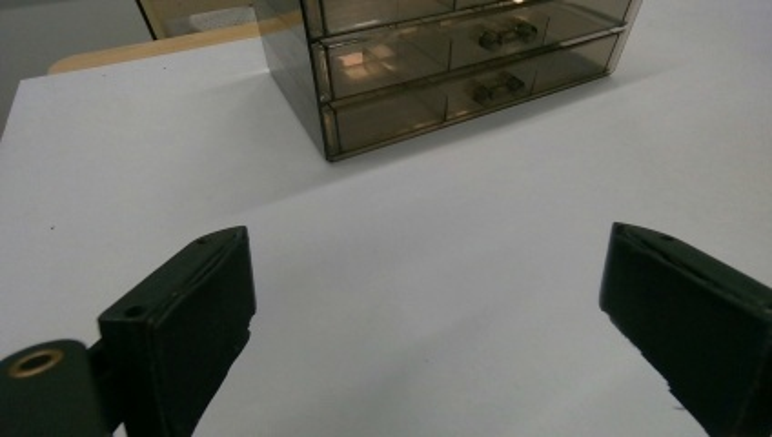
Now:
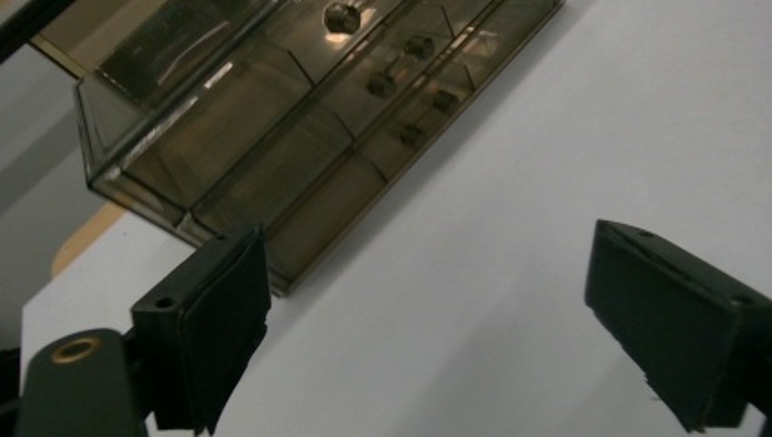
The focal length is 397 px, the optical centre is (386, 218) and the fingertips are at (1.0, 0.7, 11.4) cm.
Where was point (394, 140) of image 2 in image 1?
[467, 93]
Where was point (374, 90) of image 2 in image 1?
[483, 42]
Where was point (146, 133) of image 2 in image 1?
out of view
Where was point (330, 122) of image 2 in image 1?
[444, 44]
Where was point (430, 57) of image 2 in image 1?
[529, 45]
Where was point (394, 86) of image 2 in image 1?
[499, 48]
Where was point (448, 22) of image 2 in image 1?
[546, 30]
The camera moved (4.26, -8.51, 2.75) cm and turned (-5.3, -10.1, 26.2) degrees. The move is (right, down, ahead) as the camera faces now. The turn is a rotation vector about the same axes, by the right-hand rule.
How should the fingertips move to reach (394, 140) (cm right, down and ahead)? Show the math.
Same point in image 1: (467, 93)
Lens distortion: small
Corrected for the turn = (467, 93) rotated by (5.3, 10.1, -26.2) degrees = (466, 5)
Parallax in y = 5 - 140 = -135 px
Pixels from centre = 5 - 218 = -213 px
Depth = (focal length * move down - pixels from centre * move ahead) / parallax = (397 * (-8.51) - (-213) * 2.75) / (-135) = (-3378.47 - (-585.75)) / (-135) = -2792.72 / (-135) = 20.7 cm
Right of the camera = (x - centre x) * depth / focal length = (394 - 386) * 20.7 / 397 = 0.4 cm
Down from the camera = (y - centre y) * depth / focal length = (140 - 218) * 20.7 / 397 = -4.1 cm
From the fingertips = (right, down, depth) - fingertips = (0.4, -4.1, 20.7) - (1.0, 0.7, 11.4) = (-0.6, -4.8, 9.3) cm
Between the fingers? no
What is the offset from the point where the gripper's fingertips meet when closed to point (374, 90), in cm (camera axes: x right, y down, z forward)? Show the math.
Same point in image 1: (483, 42)
Lens distortion: small
Corrected for the turn = (483, 42) rotated by (5.3, 10.1, -26.2) degrees = (458, -56)
Parallax in y = -56 - 90 = -146 px
Pixels from centre = -56 - 218 = -274 px
Depth = (focal length * move down - pixels from centre * move ahead) / parallax = (397 * (-8.51) - (-274) * 2.75) / (-146) = (-3378.47 - (-753.5)) / (-146) = -2624.97 / (-146) = 18.0 cm
Right of the camera = (x - centre x) * depth / focal length = (374 - 386) * 18.0 / 397 = -0.5 cm
Down from the camera = (y - centre y) * depth / focal length = (90 - 218) * 18.0 / 397 = -5.8 cm
From the fingertips = (right, down, depth) - fingertips = (-0.5, -5.8, 18.0) - (1.0, 0.7, 11.4) = (-1.5, -6.5, 6.6) cm
Between the fingers? no
